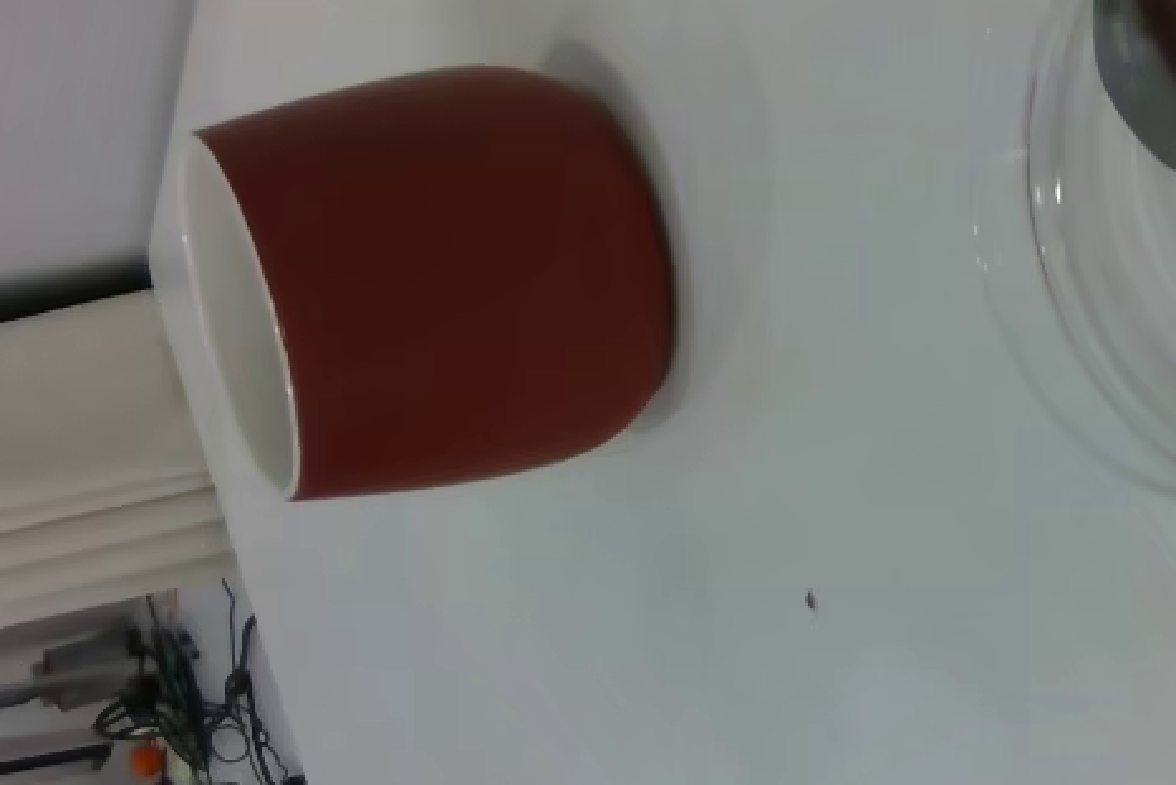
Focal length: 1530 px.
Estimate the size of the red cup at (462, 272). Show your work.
Real span ≈ 11.2 cm
Edge pixels: (203, 325), (661, 233)
Apparent span = √((661 − 203)² + (325 − 233)²) = 467 px
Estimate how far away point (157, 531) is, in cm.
92.7
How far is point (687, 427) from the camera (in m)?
0.359
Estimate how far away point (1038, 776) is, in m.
0.274
